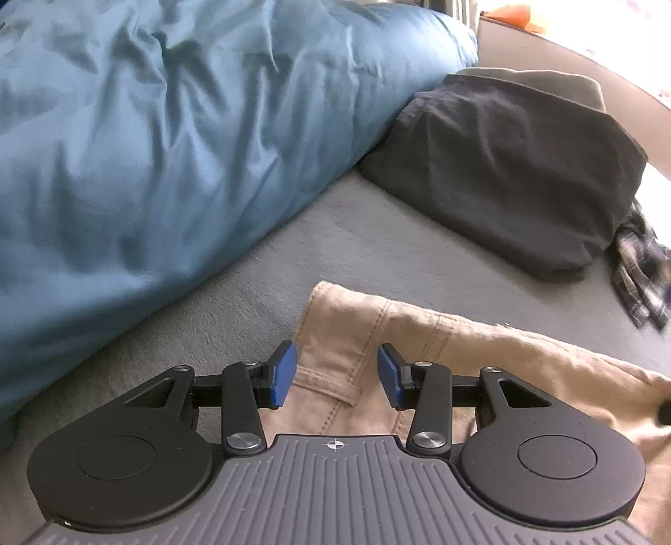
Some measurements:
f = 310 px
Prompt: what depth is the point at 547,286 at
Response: 8.3 inches

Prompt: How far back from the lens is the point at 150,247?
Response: 6.5 inches

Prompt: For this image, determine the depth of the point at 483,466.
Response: 2.1 inches

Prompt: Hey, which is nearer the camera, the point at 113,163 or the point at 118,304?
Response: the point at 113,163

